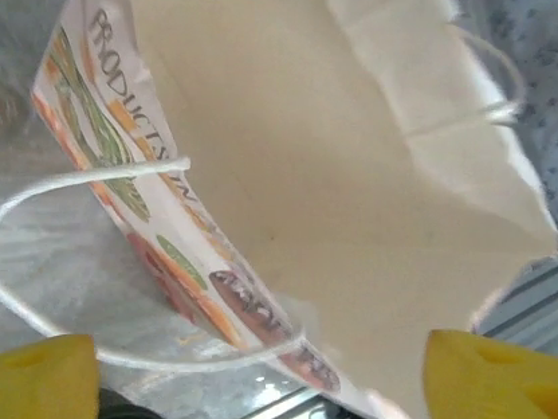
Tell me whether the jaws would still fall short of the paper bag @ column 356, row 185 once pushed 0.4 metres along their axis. Nope.
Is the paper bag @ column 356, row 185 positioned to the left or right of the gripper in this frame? Right.
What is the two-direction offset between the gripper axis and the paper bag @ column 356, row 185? 0.063 metres right / 0.086 metres down.
